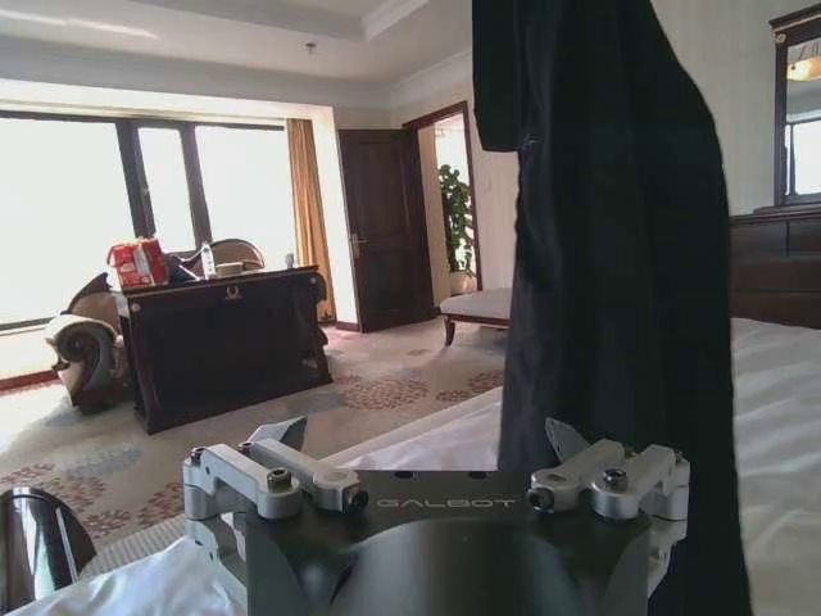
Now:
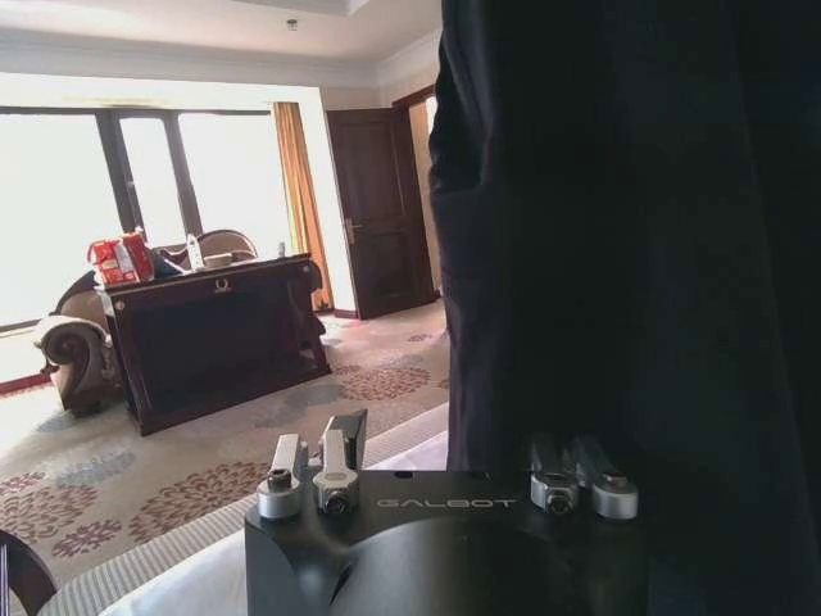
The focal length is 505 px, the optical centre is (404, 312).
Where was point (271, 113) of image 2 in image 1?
[284, 129]
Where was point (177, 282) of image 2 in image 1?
[190, 288]
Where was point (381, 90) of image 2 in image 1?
[392, 112]
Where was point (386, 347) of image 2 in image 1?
[386, 359]
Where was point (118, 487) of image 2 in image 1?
[126, 480]
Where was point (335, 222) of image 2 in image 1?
[341, 237]
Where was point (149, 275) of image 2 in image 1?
[164, 279]
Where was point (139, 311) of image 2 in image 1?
[151, 313]
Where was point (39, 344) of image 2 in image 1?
[51, 341]
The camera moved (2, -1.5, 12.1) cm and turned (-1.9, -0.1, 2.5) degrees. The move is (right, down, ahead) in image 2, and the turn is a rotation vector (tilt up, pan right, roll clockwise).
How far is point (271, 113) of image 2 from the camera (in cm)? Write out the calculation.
Same point in image 1: (284, 129)
Lens distortion: small
With the camera's turn undone = (284, 129) rotated by (1.9, 0.1, -2.5) degrees = (275, 115)
Disparity in x = 275 − 271 = 4 px, too small to triangulate
Depth ≈ 532.3 cm
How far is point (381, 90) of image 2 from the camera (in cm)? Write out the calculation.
Same point in image 1: (392, 112)
Lens distortion: small
With the camera's turn undone = (392, 112) rotated by (1.9, 0.1, -2.5) degrees = (384, 93)
Disparity in x = 384 − 381 = 3 px, too small to triangulate
Depth ≈ 507.0 cm
